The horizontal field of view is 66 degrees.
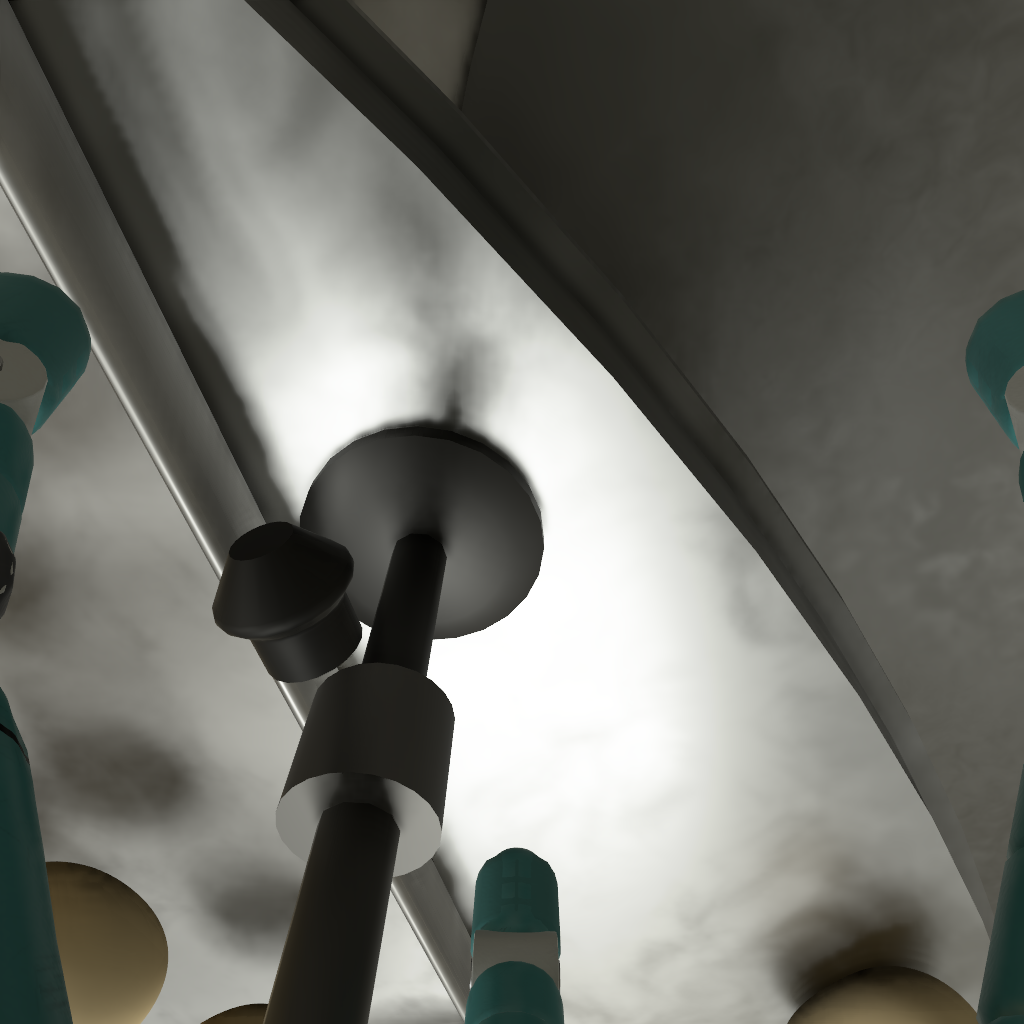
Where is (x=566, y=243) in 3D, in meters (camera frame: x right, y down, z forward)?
(0.022, -0.109, 0.322)

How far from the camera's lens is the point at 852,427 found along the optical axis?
1.21 metres

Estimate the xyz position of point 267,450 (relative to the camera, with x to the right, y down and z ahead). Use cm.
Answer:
(-9.6, -2.4, 31.2)

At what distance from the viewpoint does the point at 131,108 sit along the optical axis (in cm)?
25.0

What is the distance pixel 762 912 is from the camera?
46.2cm

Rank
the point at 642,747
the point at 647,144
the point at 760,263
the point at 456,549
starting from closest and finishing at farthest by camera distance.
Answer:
the point at 456,549 < the point at 642,747 < the point at 647,144 < the point at 760,263

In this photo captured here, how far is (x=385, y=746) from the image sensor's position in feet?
0.68

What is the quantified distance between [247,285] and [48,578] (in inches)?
6.49

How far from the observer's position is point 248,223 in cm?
26.7

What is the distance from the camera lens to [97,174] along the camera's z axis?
0.26 metres

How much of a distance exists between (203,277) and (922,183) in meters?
1.05

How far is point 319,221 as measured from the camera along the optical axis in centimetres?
26.6

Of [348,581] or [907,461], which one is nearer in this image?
[348,581]

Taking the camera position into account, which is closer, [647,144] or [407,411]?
[407,411]

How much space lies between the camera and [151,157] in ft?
0.84

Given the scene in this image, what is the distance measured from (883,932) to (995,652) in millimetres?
1166

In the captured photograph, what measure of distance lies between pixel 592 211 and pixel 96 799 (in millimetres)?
906

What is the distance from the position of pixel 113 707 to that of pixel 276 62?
0.29m

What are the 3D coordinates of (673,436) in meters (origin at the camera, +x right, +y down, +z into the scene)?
(0.067, -0.031, 0.328)

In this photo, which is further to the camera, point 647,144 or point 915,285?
point 915,285

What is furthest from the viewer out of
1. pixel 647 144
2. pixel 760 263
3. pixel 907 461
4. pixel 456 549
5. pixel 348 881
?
pixel 907 461

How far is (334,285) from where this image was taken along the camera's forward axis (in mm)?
278

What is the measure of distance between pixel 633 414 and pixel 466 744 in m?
0.19
